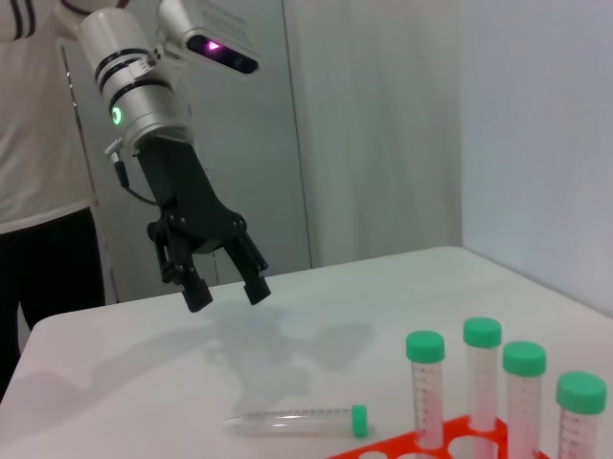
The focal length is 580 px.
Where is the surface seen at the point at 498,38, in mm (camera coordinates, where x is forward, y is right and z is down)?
(753, 239, -248)

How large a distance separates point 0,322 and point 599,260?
99.5cm

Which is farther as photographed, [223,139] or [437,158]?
[223,139]

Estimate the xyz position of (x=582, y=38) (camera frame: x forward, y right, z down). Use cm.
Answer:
(61.6, 28.4, -20.3)

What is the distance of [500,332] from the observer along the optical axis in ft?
1.11

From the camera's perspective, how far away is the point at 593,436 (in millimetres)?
285

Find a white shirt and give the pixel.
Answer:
(43, 115)

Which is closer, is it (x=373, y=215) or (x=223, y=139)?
(x=373, y=215)

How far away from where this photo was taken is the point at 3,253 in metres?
1.07

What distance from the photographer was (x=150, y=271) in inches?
73.02

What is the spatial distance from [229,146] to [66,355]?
121.9cm

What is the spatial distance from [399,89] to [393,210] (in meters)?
0.26

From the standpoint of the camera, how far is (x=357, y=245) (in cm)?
146.1

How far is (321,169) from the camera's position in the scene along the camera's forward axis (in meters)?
1.62

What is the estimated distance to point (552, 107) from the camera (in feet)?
2.23

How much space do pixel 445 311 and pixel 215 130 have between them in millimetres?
1235

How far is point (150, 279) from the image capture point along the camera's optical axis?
6.105ft

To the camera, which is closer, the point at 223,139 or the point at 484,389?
the point at 484,389
